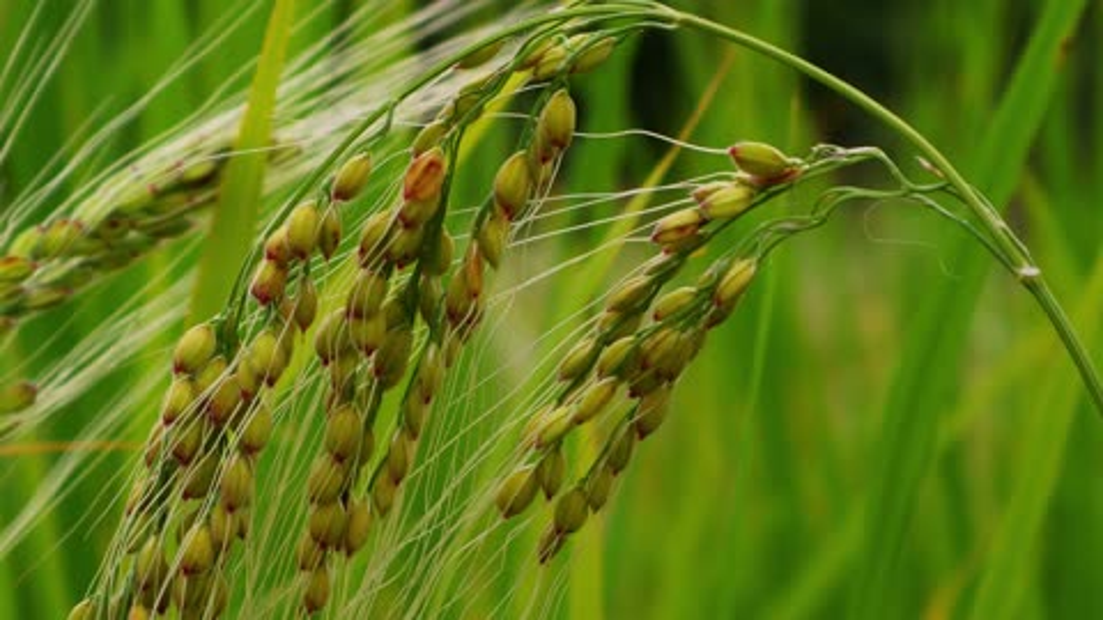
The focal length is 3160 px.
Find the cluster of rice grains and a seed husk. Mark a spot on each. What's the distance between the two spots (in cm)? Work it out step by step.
Cluster of rice grains: pixel (639, 354), depth ~ 35.8 cm
Seed husk: pixel (761, 161), depth ~ 35.7 cm
Offset across the image ~ 2.6 cm
Depth offset = 35.8 - 35.7 = 0.1 cm
Straight-line distance = sqrt(offset across the image**2 + depth offset**2) = sqrt(2.6**2 + 0.1**2) = 2.6 cm
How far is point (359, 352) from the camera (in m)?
0.352
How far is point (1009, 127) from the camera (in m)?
0.463
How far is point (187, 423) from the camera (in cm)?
35.8
